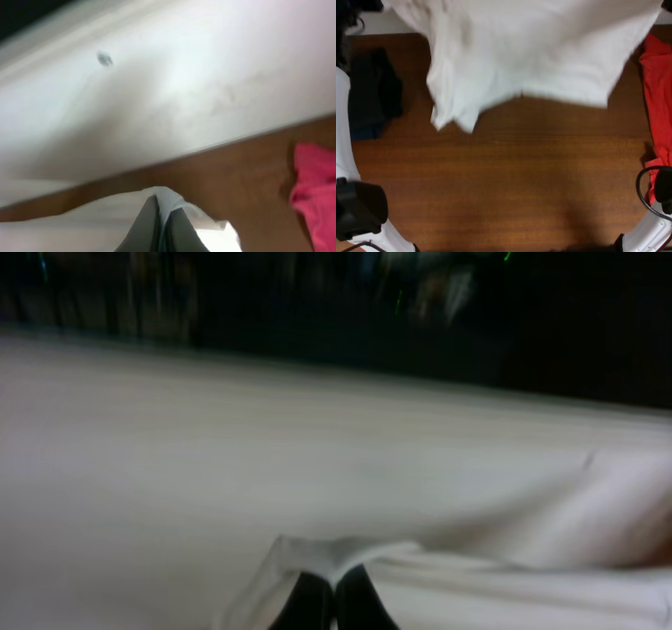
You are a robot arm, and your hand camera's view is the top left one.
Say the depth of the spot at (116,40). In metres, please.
0.298m.

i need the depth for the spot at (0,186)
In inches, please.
24.4in.

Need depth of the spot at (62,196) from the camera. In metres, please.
0.633m.

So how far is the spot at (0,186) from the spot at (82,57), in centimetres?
53.4cm.

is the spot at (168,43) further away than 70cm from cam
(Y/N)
N.

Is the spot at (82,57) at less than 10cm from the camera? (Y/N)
N.

